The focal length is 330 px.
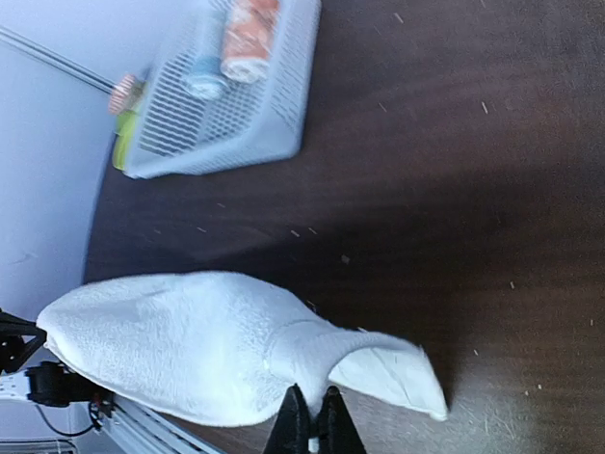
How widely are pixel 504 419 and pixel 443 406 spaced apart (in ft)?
0.173

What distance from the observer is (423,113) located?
0.289 metres

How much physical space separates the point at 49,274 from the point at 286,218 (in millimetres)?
689

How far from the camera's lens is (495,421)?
19.3 cm

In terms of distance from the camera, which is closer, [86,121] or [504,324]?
[504,324]

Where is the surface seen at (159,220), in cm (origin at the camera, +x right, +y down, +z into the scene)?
(-23.6, -1.1, 50.4)

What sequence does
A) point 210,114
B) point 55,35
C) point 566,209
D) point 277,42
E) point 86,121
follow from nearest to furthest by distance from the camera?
point 566,209 < point 277,42 < point 210,114 < point 55,35 < point 86,121

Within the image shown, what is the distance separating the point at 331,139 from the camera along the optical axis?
34.4cm

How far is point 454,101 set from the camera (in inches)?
10.77

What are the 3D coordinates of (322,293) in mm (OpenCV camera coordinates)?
(19, 64, 309)

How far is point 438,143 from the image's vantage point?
0.275 metres

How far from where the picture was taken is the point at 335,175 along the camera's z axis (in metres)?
0.331

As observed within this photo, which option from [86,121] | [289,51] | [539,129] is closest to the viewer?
[539,129]

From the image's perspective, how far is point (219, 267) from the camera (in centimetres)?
39.7

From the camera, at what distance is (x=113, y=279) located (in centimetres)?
57.0

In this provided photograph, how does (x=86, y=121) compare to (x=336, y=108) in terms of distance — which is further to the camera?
(x=86, y=121)

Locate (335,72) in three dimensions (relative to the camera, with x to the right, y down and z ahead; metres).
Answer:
(0.040, -0.186, 0.364)

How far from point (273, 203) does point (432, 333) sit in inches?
8.66

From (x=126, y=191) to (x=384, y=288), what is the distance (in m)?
0.568

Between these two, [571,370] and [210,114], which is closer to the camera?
[571,370]

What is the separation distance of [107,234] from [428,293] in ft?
2.131

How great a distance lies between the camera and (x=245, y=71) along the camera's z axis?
0.410 meters

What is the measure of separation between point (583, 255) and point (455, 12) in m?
0.291
